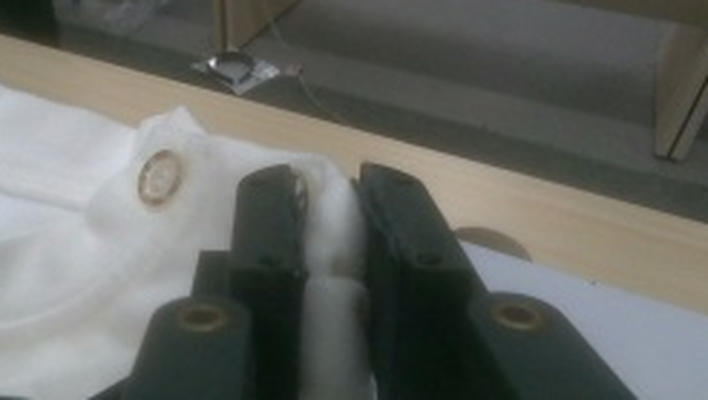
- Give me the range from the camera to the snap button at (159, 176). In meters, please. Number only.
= 0.130
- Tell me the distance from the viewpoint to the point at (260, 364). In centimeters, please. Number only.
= 7.7
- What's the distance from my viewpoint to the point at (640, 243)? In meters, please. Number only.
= 0.366
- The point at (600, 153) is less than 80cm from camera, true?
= No.
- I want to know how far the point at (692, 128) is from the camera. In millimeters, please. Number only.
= 1536
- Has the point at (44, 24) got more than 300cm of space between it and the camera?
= No.
